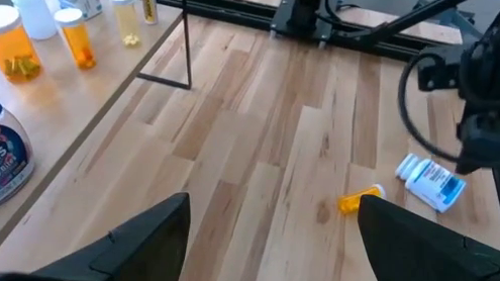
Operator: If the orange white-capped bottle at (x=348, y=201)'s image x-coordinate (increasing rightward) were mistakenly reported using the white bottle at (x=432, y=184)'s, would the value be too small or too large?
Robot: too large
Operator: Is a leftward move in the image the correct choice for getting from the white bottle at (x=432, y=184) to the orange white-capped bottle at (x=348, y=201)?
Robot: yes
